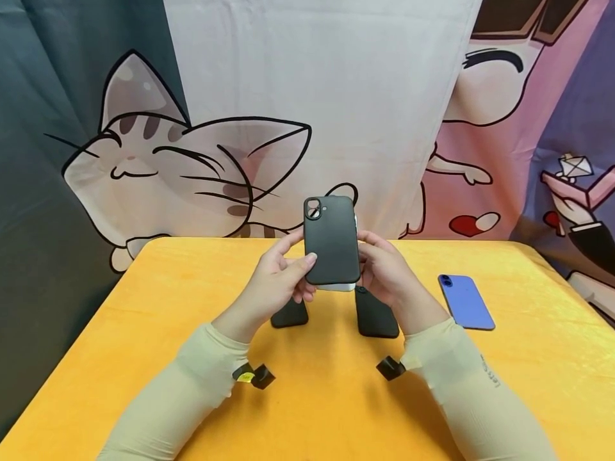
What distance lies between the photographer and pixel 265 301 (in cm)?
36.9

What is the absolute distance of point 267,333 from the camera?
1.866ft

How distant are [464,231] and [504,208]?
104mm

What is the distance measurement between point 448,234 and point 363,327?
40.4 centimetres

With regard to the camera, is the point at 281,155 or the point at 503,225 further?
the point at 503,225

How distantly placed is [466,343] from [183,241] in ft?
2.269

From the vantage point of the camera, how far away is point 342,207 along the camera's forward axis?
445mm

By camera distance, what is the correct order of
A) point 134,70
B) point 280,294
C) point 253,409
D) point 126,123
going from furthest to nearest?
1. point 126,123
2. point 134,70
3. point 253,409
4. point 280,294

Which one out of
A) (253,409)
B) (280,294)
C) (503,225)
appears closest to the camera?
(280,294)

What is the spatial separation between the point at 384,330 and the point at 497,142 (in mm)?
466

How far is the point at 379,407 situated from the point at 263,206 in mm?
514

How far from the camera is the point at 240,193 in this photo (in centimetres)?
72.4

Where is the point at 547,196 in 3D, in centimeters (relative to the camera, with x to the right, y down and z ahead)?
(52.3, -8.2, 69.4)

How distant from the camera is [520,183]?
0.684 m

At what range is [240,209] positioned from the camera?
75.3 cm

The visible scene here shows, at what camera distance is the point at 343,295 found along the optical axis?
0.633 meters

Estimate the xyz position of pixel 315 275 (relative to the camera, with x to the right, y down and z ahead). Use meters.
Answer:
(0.011, 0.067, 0.402)

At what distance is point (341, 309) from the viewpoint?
0.610 m

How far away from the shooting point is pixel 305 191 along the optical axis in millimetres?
719

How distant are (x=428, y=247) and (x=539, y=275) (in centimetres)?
23.1

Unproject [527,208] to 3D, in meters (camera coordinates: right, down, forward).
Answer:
(0.494, -0.056, 0.711)

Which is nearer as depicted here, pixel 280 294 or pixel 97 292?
pixel 280 294

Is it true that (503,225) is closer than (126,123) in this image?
No
